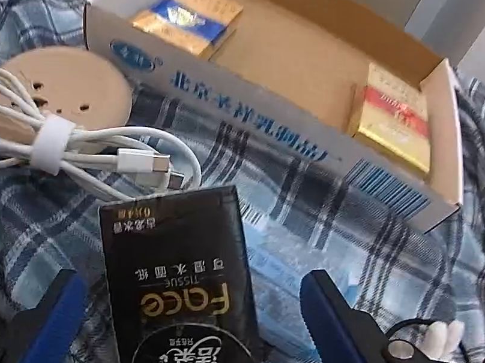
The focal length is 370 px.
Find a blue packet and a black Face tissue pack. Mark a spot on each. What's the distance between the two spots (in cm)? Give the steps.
Blue packet: at (284, 277), depth ≈ 13.7 cm
Black Face tissue pack: at (184, 283), depth ≈ 11.5 cm
Gap across the image ≈ 3.9 cm
Depth gap = 13.7 - 11.5 = 2.2 cm
Straight-line distance = sqrt(gap across the image^2 + depth gap^2) = sqrt(3.9^2 + 2.2^2) = 4.5 cm
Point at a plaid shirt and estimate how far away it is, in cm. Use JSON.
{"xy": [24, 228], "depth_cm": 13.7}
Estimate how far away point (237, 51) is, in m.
0.255
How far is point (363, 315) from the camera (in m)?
0.083
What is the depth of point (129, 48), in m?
0.197
